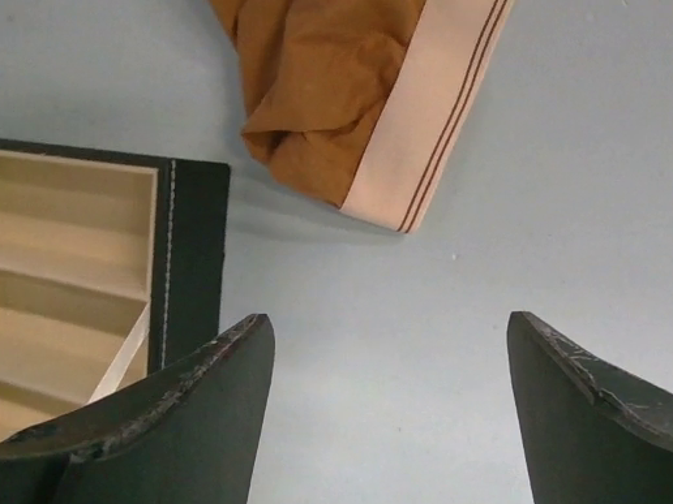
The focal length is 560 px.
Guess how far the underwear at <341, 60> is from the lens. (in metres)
about 0.246 m

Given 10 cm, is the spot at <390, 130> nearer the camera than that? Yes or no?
no

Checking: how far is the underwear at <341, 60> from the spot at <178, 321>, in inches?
about 5.6 in

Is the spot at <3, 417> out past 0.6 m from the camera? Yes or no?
no

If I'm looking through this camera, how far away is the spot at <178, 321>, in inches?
about 10.8 in

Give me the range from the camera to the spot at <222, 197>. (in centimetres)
about 29.6 cm

